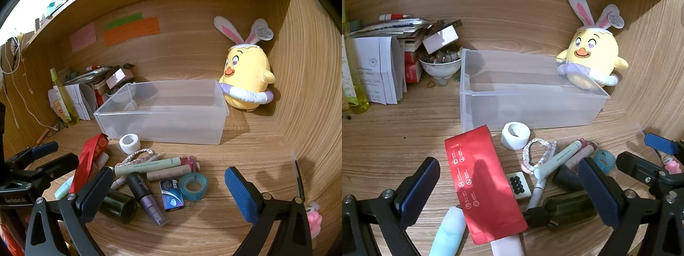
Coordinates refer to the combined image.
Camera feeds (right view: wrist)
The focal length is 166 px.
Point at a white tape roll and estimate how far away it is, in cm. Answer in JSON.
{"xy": [516, 135], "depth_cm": 24.7}
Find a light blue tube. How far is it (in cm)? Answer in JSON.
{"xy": [448, 237], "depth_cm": 11.7}
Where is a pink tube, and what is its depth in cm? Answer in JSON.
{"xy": [509, 253], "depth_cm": 11.8}
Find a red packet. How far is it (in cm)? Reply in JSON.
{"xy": [482, 185], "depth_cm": 15.1}
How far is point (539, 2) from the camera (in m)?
0.368
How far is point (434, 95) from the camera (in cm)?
30.8
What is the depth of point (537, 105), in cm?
24.0
